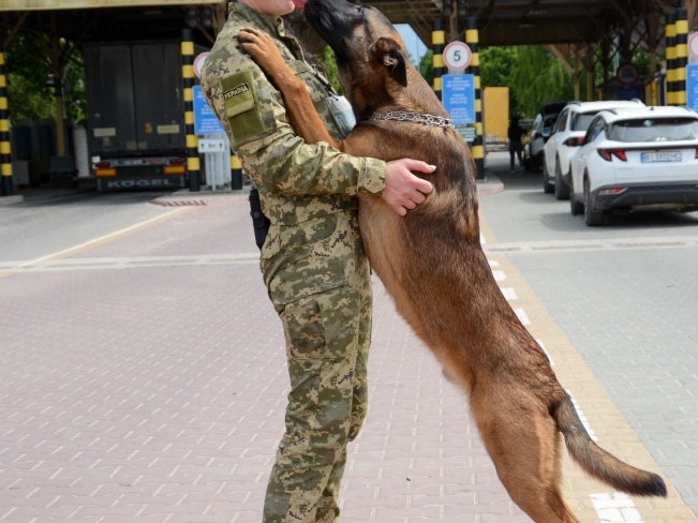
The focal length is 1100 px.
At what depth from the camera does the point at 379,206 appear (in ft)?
10.1

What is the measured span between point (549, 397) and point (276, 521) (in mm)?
874

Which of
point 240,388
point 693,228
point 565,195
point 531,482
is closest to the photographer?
point 531,482

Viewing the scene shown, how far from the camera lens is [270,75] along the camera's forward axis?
9.87 ft

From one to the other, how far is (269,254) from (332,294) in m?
0.23

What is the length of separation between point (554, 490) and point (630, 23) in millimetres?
32779

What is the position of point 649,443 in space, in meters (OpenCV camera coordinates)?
(1.45, 0.88, 5.22)

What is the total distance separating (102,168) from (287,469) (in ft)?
90.2

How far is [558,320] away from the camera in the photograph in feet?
28.6

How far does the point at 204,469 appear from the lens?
517cm

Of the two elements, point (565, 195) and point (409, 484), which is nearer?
point (409, 484)

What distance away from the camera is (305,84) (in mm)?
3189

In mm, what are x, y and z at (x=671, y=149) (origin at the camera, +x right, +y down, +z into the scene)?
(4697, -1632, 15703)

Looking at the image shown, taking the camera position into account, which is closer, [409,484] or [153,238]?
[409,484]

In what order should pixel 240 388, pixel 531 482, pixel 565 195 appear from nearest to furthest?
pixel 531 482 < pixel 240 388 < pixel 565 195

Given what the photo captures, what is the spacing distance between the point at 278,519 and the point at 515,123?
34011 millimetres

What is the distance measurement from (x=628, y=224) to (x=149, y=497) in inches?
516

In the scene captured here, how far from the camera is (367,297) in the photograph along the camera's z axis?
329cm

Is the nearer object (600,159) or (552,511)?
(552,511)

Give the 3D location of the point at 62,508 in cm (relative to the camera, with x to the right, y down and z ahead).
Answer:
(-120, 104, 470)

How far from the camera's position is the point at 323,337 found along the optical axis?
10.2 ft

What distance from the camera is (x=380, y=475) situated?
4.98m

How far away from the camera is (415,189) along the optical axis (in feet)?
9.70
